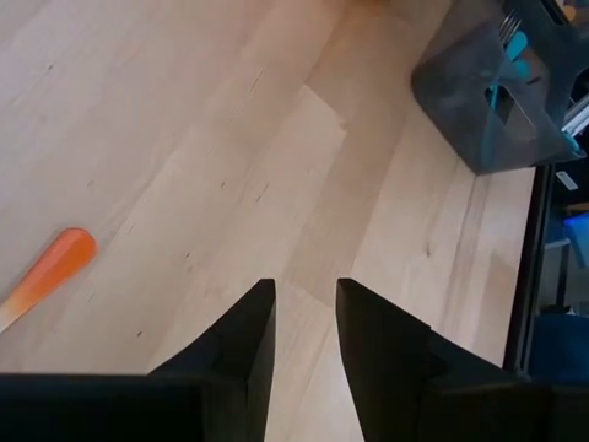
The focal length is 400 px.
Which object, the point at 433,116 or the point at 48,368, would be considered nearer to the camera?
the point at 48,368

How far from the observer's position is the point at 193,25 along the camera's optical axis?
24.1 cm

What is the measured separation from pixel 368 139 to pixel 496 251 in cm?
17.5

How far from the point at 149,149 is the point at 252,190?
6.5cm

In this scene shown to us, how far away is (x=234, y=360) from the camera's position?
6.1 centimetres

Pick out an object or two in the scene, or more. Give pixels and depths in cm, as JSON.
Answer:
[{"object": "orange-handled fork", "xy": [28, 291], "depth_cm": 16.6}]

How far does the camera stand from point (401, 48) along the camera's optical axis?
0.36 meters

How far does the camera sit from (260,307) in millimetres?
83

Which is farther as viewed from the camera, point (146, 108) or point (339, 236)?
point (339, 236)

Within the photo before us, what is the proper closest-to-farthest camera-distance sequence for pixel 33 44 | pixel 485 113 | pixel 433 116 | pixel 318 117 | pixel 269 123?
1. pixel 33 44
2. pixel 269 123
3. pixel 318 117
4. pixel 485 113
5. pixel 433 116

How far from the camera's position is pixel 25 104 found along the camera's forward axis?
0.590 ft

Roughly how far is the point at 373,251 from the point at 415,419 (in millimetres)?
233

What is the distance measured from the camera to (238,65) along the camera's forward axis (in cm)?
25.4

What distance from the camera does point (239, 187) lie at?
0.781 feet

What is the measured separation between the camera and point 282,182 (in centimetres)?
25.7

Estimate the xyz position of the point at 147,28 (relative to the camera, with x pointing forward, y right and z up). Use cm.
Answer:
(22.3, -8.5, 11.1)

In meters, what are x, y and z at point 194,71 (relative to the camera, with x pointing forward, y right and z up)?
(0.235, -0.060, 0.090)

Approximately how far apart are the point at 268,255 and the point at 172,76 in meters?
0.12
